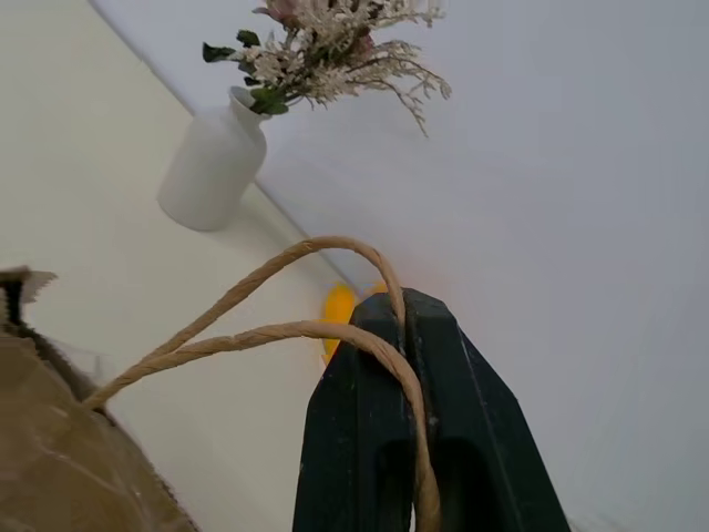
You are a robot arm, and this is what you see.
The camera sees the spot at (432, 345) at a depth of seven centimetres.
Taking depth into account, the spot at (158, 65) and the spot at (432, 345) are seventy-two centimetres apart.
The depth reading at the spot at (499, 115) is forty-six centimetres.
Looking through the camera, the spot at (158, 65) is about sixty-four centimetres away.
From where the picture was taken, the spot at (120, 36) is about sixty-seven centimetres away.
